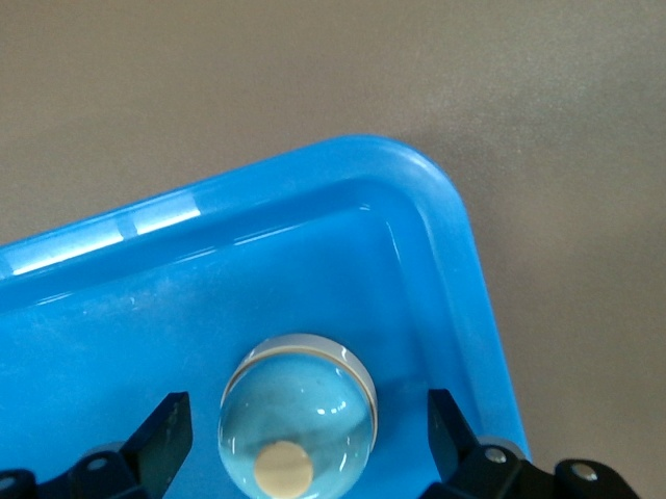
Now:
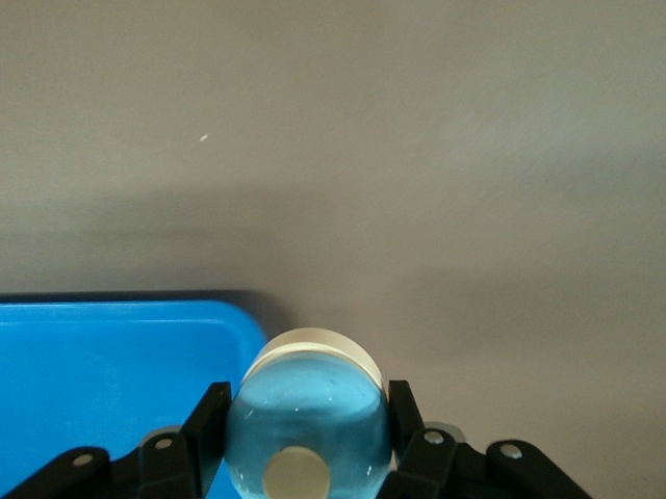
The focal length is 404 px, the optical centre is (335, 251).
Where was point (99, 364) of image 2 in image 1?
[160, 342]
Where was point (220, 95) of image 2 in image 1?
out of view
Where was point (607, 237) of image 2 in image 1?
out of view
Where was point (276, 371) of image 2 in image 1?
moved
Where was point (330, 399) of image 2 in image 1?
moved
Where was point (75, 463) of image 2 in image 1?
on the gripper
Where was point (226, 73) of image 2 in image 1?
out of view
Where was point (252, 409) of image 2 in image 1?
moved
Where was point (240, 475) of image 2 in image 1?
moved
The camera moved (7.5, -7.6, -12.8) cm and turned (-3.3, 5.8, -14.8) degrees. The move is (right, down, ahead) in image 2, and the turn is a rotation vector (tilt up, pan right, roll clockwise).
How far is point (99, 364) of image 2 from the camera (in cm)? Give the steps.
Match in image 1: (160, 342)
Lens distortion: small
With the camera's turn undone = (160, 342) rotated by (3.3, -5.8, 14.8) degrees = (95, 267)
Parallax in y = 267 - 364 = -97 px
Pixels from centre = 267 - 251 = 16 px
Depth = (focal length * move down - pixels from centre * move ahead) / parallax = (404 * (-7.6) - 16 * (-12.8)) / (-97) = (-3070.4 - (-204.8)) / (-97) = -2865.6 / (-97) = 29.5 cm
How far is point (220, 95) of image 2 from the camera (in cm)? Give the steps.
Match in image 1: out of view, so can't triangulate
Estimated depth ≈ 26.2 cm
